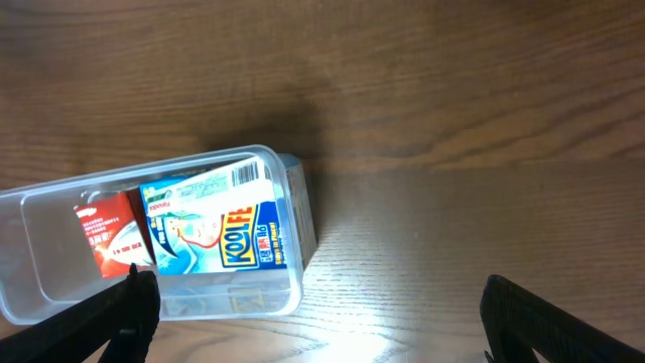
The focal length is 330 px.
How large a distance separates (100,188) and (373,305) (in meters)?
0.309

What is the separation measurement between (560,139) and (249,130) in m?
0.287

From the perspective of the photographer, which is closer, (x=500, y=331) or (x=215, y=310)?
(x=500, y=331)

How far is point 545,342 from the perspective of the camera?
7.0cm

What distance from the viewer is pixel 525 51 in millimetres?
274

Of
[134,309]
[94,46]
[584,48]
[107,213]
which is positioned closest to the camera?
[134,309]

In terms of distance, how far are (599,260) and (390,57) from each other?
0.256 metres

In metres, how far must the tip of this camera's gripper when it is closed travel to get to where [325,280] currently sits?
0.260

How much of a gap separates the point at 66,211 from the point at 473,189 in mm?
451

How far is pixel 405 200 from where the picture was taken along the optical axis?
1.030 feet

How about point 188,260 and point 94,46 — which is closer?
point 188,260

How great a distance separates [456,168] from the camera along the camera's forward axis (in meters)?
0.300

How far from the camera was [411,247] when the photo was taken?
0.319 metres

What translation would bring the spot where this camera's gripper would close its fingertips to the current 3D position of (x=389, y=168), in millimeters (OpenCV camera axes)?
(67, -45, 219)

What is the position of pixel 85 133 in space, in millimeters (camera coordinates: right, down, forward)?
(-283, -56, 392)

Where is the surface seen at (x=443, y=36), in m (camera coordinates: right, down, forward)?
(0.110, -0.127, 0.287)

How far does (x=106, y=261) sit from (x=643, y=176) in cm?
51.4

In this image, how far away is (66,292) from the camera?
1.191 feet

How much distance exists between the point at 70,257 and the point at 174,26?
29.2cm

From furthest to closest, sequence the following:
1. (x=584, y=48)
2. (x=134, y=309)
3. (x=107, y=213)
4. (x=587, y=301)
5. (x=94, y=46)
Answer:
1. (x=94, y=46)
2. (x=107, y=213)
3. (x=587, y=301)
4. (x=584, y=48)
5. (x=134, y=309)

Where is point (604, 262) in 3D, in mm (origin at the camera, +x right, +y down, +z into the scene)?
(248, 72, 282)

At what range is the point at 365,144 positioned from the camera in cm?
31.6

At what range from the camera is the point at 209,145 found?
0.354m

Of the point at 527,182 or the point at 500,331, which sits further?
the point at 527,182

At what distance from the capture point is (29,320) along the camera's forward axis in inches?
12.76

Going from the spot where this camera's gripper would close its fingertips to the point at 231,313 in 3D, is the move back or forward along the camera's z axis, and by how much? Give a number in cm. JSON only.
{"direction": "forward", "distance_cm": 19.5}

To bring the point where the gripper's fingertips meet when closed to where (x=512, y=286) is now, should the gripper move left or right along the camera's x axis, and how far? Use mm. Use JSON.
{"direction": "right", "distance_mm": 50}
